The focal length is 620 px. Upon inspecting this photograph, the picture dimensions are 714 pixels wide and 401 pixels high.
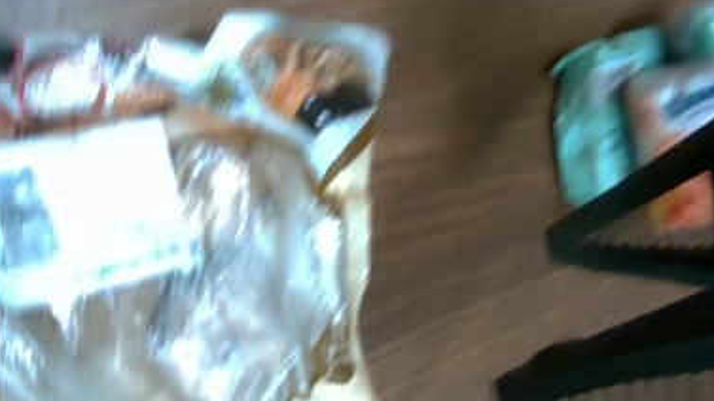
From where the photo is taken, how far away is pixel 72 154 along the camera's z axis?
0.498ft

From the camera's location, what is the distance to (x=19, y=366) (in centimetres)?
15.6

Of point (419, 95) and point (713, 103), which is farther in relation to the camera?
point (713, 103)

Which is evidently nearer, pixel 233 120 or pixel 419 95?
pixel 233 120

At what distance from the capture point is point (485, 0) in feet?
0.860

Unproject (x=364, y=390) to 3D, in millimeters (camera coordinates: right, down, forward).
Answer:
(3, 75, 238)

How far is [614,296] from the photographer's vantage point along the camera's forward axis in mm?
342

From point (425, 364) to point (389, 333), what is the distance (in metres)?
0.027

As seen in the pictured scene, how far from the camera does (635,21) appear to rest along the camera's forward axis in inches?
12.70

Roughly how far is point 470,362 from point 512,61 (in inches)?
5.39

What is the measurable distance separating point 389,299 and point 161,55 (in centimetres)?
13.0

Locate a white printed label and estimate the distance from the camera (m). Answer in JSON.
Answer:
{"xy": [74, 203], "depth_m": 0.152}

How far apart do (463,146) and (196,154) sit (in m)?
0.130

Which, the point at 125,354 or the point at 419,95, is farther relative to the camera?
the point at 419,95

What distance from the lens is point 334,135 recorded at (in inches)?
8.01

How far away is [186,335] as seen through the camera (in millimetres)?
175

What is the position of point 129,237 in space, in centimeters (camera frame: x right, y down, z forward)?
(-6.0, 1.0, 16.1)

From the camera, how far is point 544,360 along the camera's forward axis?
164 millimetres
